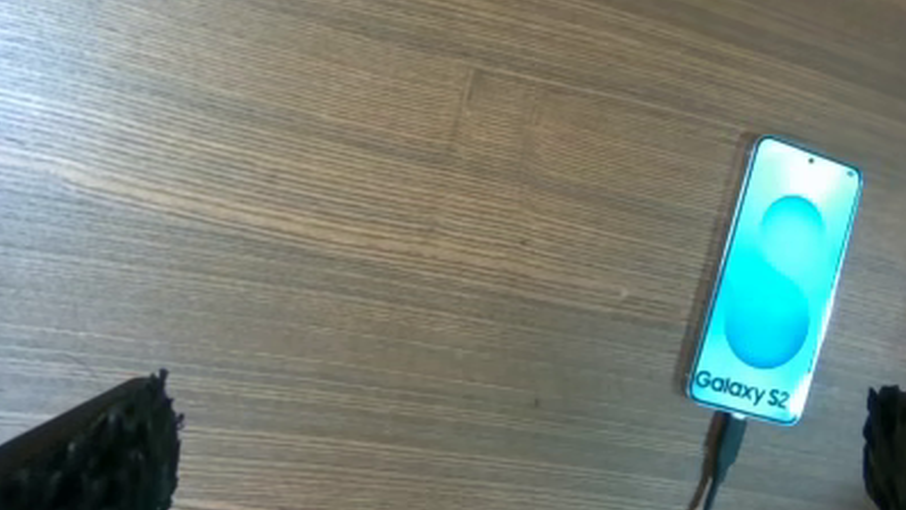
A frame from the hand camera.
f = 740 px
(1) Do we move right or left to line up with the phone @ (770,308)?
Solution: right
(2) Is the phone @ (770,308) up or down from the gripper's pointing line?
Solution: Down
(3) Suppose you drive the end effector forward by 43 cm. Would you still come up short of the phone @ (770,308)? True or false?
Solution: False
